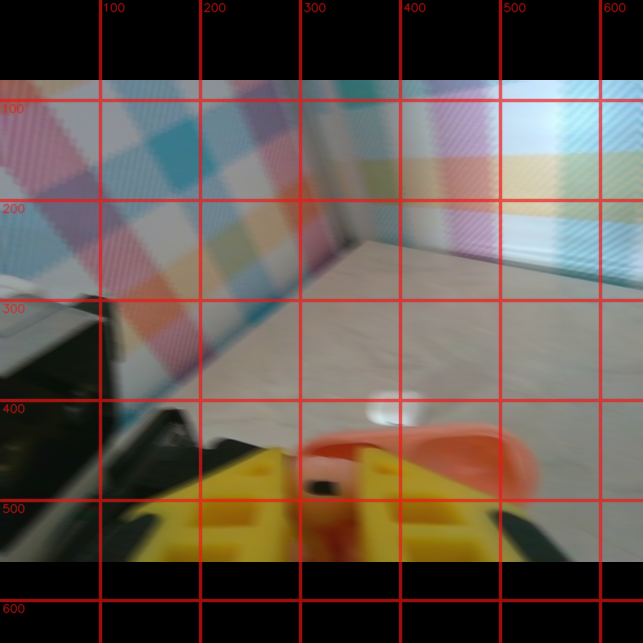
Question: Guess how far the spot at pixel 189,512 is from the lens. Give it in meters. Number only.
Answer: 0.065

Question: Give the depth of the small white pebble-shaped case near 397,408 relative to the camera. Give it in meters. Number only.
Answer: 0.450

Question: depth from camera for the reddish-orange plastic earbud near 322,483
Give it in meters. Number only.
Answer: 0.090

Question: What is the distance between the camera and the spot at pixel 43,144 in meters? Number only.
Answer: 0.502

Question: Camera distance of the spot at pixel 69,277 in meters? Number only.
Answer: 0.561

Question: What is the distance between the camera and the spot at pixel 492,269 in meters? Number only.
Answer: 0.616

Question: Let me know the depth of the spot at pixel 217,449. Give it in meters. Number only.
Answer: 0.130

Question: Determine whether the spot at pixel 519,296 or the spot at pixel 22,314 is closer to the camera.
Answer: spot at pixel 22,314

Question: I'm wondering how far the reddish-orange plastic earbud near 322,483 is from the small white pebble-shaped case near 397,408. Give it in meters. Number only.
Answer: 0.377

